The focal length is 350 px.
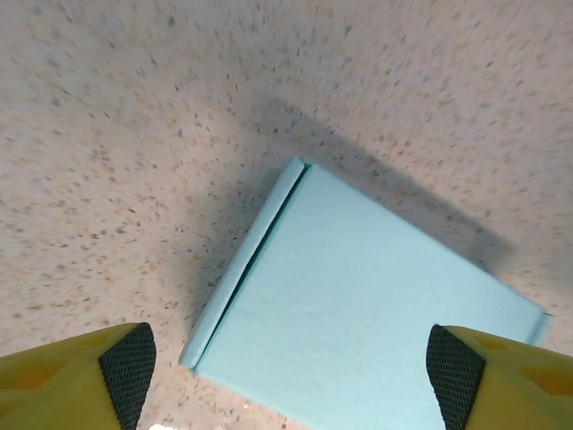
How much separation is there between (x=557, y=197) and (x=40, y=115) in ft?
0.993

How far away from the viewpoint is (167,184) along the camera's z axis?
0.590 ft

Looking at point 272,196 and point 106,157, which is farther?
point 106,157

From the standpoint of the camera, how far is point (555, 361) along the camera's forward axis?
69 millimetres

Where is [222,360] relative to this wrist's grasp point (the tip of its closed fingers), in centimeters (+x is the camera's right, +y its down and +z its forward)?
(-2.8, 2.6, 5.1)

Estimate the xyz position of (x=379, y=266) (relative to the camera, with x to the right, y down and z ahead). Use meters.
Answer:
(0.042, 0.023, 0.157)

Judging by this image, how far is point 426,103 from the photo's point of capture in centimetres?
20.5

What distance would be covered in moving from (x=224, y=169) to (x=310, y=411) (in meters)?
0.123

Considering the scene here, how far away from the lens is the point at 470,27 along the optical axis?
209 mm

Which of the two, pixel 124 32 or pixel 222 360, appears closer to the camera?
pixel 222 360

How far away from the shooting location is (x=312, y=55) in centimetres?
19.2

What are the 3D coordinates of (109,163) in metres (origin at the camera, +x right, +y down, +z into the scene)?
(-0.089, -0.026, 0.174)

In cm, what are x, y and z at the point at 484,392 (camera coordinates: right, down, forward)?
(3.9, 3.5, 6.8)

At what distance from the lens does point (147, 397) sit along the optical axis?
180 millimetres

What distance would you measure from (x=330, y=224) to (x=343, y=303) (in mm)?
35

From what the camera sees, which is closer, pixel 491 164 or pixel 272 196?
pixel 272 196

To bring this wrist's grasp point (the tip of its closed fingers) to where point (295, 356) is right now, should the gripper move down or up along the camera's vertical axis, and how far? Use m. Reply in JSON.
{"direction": "down", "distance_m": 0.027}

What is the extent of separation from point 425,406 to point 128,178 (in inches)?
7.17

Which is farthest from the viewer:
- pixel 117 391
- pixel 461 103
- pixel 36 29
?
pixel 461 103

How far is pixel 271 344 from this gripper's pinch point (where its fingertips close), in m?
0.059

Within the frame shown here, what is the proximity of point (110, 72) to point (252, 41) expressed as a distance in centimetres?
7.4

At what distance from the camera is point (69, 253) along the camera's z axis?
17.2 cm

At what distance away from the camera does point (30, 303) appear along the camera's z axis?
0.555 ft

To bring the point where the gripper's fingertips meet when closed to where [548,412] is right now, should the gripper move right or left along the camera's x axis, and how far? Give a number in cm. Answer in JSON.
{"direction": "right", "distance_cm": 4.0}

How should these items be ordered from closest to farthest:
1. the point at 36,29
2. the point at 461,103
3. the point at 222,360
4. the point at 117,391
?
the point at 117,391
the point at 222,360
the point at 36,29
the point at 461,103

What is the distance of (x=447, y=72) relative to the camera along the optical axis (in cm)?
20.7

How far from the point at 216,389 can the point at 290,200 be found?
0.374 feet
